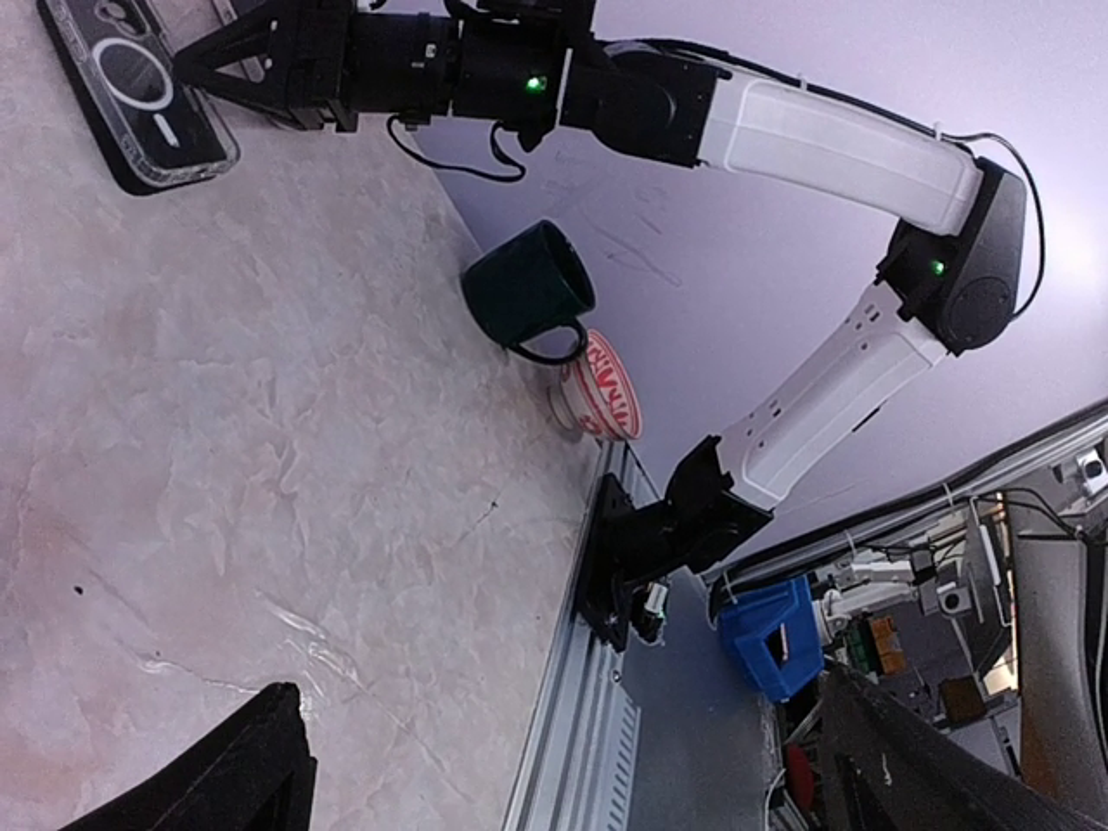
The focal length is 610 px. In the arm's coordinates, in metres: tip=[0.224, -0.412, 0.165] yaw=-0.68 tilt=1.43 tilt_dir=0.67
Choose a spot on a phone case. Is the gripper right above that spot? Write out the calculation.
Phone case: pixel (163, 139)
Spot straight below the gripper: (161, 769)
Gap right in the image ≈ -0.146 m
Gap up in the image ≈ 0.233 m
Image right, in the arm's axes = (cos(yaw), sin(yaw)) = (cos(-0.68), sin(-0.68)) = (0.778, -0.629)
Image up, in the arm's axes = (-sin(yaw), cos(yaw)) = (0.629, 0.778)
Move = gap right * image right + gap up * image up = -0.146 * (0.778, -0.629) + 0.233 * (0.629, 0.778) = (0.033, 0.273) m
Target = tip + move = (0.224, -0.412) + (0.033, 0.273) = (0.257, -0.139) m
Distance to move = sqrt(0.033^2 + 0.273^2) = 0.275 m
Lined up (within 0.02 m)? 0.275 >= 0.02, so no
